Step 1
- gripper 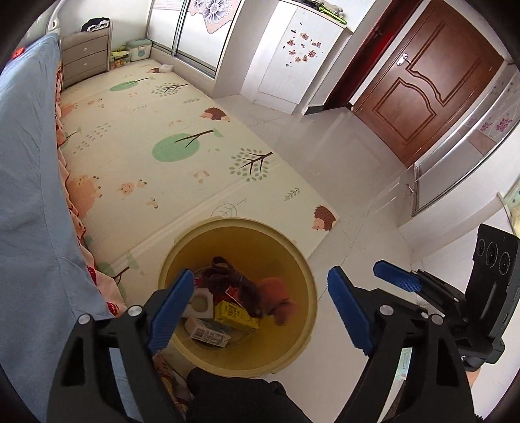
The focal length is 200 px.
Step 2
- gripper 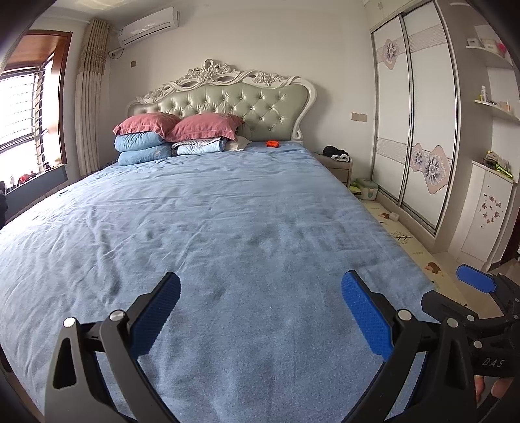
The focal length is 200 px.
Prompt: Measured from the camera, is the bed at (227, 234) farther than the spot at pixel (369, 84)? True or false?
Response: False

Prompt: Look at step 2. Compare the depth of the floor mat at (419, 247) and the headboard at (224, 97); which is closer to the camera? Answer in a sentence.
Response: Comparing how far the floor mat at (419, 247) and the headboard at (224, 97) are from the camera, the nearer is the floor mat.

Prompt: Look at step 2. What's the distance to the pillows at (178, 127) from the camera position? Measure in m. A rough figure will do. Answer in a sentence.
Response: The camera sees the pillows at (178, 127) at a depth of 1.49 metres.

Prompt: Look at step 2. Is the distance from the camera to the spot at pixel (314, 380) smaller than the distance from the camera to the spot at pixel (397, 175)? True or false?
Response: True

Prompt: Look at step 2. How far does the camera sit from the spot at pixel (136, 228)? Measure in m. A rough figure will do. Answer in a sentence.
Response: The z-distance from the camera to the spot at pixel (136, 228) is 0.44 metres.

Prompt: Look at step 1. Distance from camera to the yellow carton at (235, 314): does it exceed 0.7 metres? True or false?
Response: False

